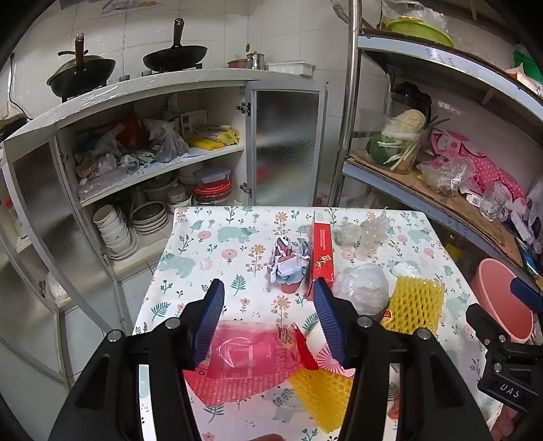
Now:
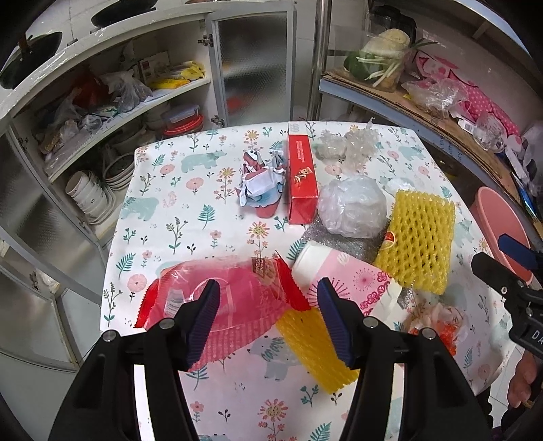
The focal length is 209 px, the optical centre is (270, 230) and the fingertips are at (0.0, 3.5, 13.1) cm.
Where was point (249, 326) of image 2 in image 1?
[265, 378]
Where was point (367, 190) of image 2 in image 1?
[373, 277]
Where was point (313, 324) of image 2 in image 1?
[319, 380]
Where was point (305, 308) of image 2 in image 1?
[314, 368]
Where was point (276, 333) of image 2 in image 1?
[287, 385]
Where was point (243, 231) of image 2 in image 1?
[268, 302]
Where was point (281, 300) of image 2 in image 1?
[295, 361]
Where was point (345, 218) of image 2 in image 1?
[353, 299]
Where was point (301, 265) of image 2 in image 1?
[314, 334]
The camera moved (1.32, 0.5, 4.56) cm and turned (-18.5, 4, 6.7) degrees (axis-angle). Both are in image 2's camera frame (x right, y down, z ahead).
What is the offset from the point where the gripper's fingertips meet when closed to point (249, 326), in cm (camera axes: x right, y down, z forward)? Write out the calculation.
Match in image 1: (265, 378)
Lens distortion: too large to triangulate
Estimated depth ≈ 13.7 cm
Right of the camera ≈ -1.5 cm
Down from the camera ≈ 6.8 cm
Offset = (right, down, depth) - fingertips = (-1.5, 6.8, 13.7) - (0.0, 3.5, 13.1) = (-1.5, 3.3, 0.6) cm
Between the fingers? no
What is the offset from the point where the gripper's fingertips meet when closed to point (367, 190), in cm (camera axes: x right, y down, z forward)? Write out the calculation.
Match in image 1: (373, 277)
Lens distortion: too large to triangulate
Estimated depth ≈ 16.4 cm
Right of the camera ≈ 8.4 cm
Down from the camera ≈ -3.4 cm
Offset = (right, down, depth) - fingertips = (8.4, -3.4, 16.4) - (0.0, 3.5, 13.1) = (8.4, -6.9, 3.3) cm
Between the fingers? no
